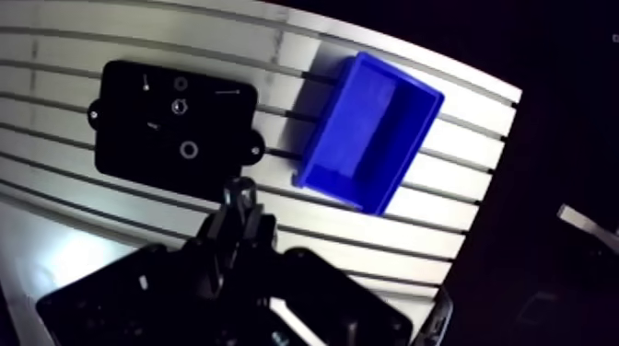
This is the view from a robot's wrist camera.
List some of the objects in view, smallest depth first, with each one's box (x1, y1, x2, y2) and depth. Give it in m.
1. black plastic tray: [88, 61, 264, 202], 0.414 m
2. blue plastic bin: [294, 52, 444, 214], 0.420 m

